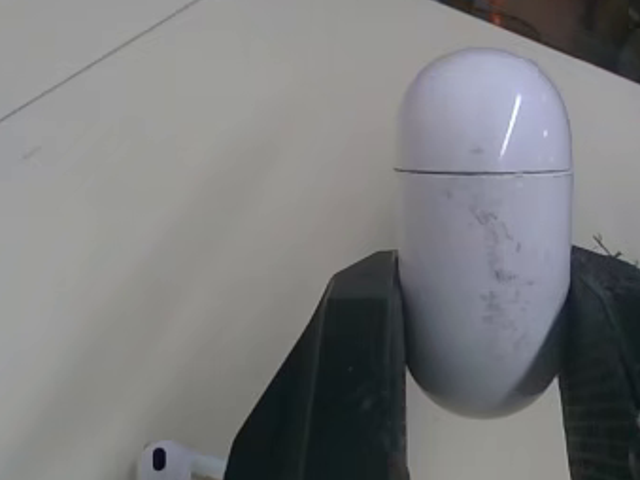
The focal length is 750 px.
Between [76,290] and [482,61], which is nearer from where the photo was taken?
[482,61]

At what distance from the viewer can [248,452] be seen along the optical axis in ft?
0.223

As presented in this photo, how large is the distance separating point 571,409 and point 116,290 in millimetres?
223

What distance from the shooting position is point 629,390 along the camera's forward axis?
6.5 cm

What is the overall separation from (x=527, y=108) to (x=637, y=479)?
40 millimetres

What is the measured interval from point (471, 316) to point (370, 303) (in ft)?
0.036

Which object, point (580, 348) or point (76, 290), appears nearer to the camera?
point (580, 348)

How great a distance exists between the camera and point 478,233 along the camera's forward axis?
0.255ft

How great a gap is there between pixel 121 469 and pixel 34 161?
0.157 meters

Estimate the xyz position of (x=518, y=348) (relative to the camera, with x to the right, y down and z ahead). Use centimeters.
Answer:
(2.2, 1.2, 7.9)

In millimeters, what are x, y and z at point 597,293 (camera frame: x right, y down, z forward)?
(30, 6, 77)

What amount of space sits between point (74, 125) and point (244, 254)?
0.357ft

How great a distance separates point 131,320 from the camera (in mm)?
271

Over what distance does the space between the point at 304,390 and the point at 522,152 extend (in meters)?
0.033

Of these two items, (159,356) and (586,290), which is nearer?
(586,290)

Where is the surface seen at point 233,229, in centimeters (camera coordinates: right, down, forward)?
(-3.6, -0.4, 32.5)

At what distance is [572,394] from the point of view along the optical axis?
8.1 centimetres

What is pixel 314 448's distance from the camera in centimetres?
6.5

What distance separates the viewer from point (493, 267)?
0.078 m

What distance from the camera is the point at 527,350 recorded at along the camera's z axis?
0.079 metres

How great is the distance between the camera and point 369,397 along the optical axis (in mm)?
68
